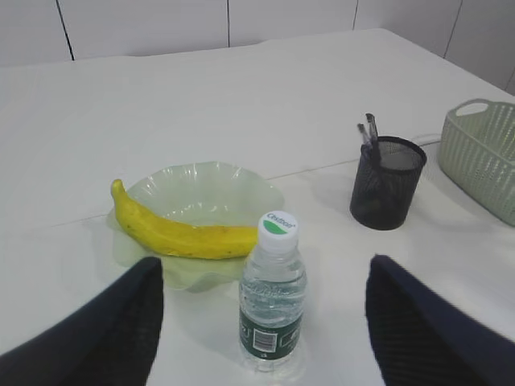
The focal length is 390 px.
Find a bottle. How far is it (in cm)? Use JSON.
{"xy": [273, 298], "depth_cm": 32.8}
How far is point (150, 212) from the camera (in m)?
0.496
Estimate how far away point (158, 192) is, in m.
0.551
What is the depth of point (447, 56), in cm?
145.7
